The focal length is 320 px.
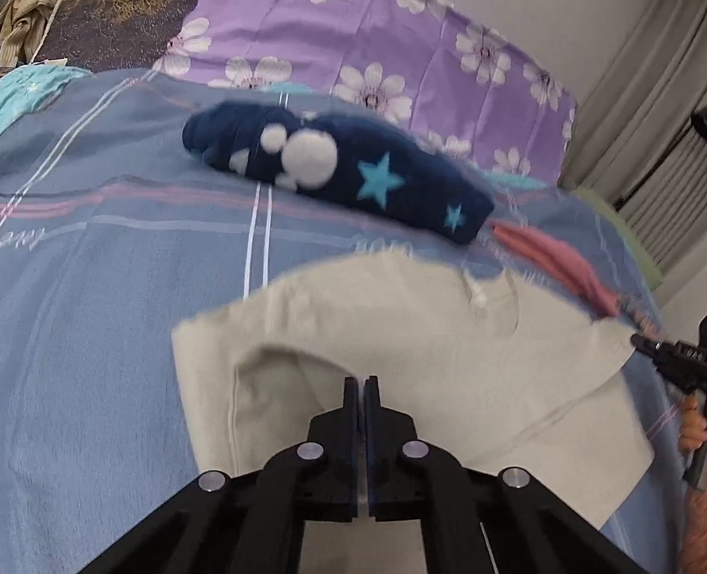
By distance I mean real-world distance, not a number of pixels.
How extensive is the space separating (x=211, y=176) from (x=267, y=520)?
345 millimetres

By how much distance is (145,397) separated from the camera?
14.0 centimetres

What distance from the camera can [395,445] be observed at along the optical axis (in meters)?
0.081

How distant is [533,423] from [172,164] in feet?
1.425

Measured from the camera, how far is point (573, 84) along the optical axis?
1.089m

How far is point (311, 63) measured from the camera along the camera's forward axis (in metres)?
0.718

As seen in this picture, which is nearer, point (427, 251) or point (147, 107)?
point (427, 251)

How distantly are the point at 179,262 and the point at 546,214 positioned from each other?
2.741 ft

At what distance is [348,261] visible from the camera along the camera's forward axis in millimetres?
254

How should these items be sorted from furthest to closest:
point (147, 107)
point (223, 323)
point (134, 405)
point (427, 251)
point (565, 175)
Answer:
1. point (565, 175)
2. point (147, 107)
3. point (427, 251)
4. point (223, 323)
5. point (134, 405)

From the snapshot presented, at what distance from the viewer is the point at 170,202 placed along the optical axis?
24.7cm

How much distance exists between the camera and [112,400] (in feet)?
0.429

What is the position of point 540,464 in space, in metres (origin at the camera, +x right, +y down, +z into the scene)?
(0.138, 0.130, 0.183)

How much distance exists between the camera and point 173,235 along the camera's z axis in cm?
22.2

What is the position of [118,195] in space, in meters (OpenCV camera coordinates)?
(-0.214, -0.086, 0.230)

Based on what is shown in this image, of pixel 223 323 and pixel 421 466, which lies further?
pixel 223 323

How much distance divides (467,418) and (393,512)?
14.8 centimetres
